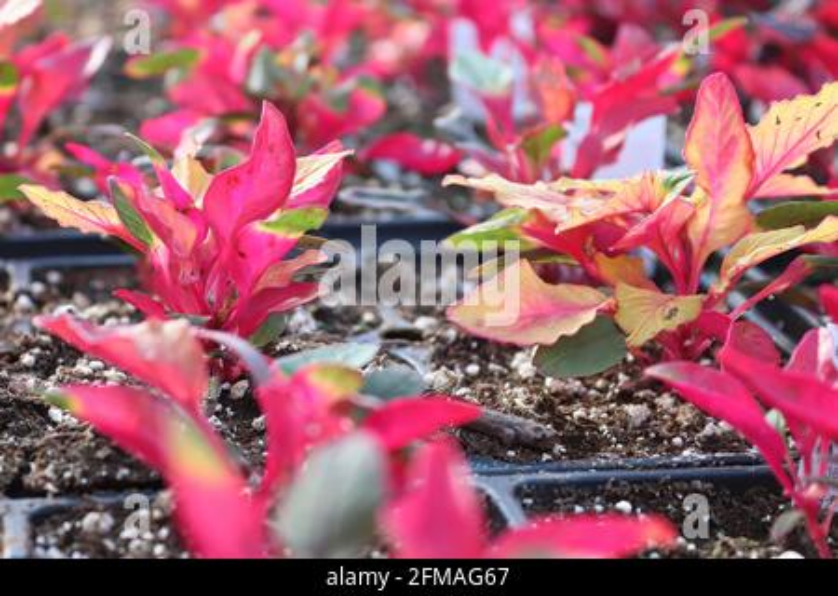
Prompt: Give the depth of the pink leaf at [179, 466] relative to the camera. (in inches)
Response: about 12.3 inches

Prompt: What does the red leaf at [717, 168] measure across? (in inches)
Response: about 0.5 inches

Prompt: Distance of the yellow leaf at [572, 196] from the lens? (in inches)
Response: about 16.4 inches

